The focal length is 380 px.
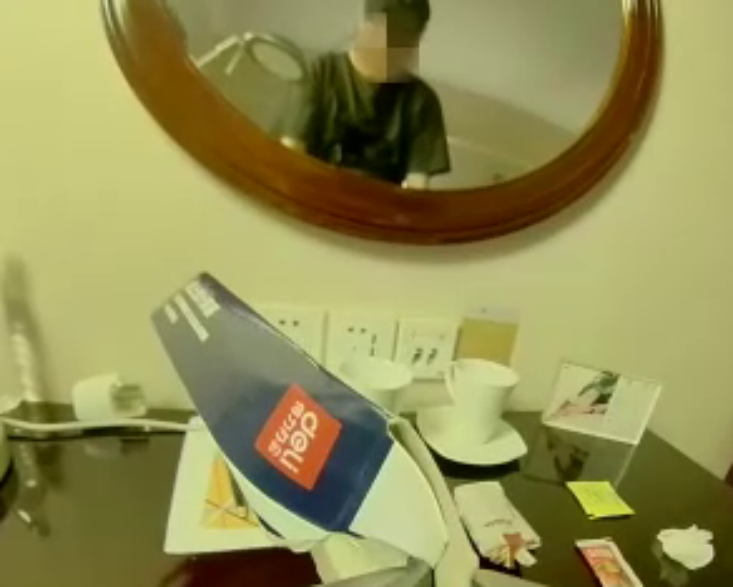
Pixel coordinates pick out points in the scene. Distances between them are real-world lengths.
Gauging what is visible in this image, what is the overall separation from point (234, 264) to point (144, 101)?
212 mm

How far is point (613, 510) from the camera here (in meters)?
0.326

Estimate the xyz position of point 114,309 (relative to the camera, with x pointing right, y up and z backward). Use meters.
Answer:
(-0.311, -0.010, -0.439)

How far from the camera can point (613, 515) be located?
31.9cm

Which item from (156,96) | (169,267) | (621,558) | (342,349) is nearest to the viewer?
(621,558)

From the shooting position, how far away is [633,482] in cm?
38.2

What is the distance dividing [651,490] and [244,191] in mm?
630

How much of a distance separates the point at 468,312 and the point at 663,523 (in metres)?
0.383

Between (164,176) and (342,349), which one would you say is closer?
(164,176)

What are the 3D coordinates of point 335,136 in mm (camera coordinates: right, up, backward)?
(-39, 183, -444)

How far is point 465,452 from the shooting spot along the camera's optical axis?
1.373ft

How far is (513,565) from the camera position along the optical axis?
253mm

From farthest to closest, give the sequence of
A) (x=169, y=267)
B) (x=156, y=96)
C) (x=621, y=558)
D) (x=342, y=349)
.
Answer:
(x=342, y=349), (x=169, y=267), (x=156, y=96), (x=621, y=558)

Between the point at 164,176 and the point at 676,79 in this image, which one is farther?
the point at 676,79

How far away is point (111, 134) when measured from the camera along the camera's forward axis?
40.6cm

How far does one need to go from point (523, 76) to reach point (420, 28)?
0.153 meters

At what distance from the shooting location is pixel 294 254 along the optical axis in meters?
0.475

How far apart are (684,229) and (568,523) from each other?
0.617 metres

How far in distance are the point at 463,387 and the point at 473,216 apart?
222 millimetres

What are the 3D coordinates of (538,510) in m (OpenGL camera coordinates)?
(0.180, -0.229, -0.331)

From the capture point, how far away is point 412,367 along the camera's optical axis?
528 mm

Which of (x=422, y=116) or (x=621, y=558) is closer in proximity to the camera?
(x=621, y=558)

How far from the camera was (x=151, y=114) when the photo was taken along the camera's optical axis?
0.394 m
